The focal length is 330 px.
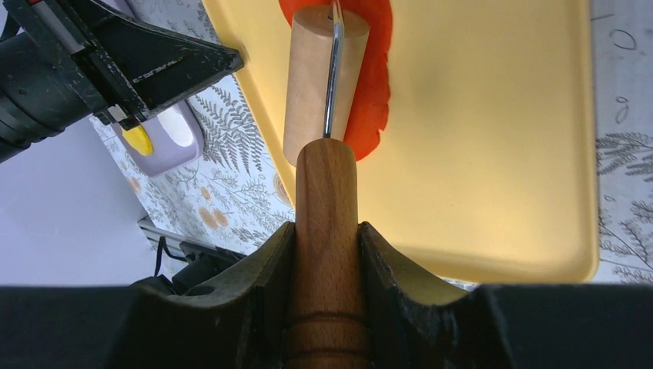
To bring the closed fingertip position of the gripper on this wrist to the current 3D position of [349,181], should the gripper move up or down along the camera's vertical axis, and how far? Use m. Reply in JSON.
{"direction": "up", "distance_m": 0.021}

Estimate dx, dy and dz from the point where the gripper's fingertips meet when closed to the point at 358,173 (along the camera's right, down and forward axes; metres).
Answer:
(0.023, -0.030, 0.105)

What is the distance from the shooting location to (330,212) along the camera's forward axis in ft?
0.421

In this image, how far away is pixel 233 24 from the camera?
25.4cm

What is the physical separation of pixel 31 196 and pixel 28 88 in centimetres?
55.2

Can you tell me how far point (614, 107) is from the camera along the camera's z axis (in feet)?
0.473

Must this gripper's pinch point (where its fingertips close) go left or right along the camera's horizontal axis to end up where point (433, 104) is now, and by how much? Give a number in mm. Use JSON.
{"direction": "right", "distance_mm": 61}

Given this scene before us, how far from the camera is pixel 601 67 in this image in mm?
140

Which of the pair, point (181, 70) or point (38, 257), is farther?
point (38, 257)

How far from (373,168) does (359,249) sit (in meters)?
0.127

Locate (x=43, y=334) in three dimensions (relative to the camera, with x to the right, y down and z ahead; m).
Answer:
(-0.027, 0.014, 0.031)

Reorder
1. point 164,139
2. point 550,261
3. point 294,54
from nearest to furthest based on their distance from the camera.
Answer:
point 294,54 → point 550,261 → point 164,139

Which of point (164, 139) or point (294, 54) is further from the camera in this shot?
point (164, 139)

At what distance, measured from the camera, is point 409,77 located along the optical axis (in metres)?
0.191

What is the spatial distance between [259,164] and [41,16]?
188mm

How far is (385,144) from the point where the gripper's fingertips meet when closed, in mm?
98

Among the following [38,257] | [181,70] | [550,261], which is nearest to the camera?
[550,261]

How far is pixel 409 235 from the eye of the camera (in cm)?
25.5

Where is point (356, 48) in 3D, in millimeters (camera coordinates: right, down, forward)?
(14, -72, 171)

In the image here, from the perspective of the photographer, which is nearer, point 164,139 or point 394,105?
point 394,105

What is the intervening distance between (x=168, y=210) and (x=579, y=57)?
23.12 inches

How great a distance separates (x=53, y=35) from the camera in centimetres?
18.9

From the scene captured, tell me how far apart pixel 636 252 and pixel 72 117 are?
342 mm

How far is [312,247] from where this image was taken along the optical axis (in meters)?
0.119

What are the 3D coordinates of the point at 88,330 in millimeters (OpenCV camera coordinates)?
(-23, 14, 32)

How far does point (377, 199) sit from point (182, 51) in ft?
0.579

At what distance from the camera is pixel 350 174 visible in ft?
0.477
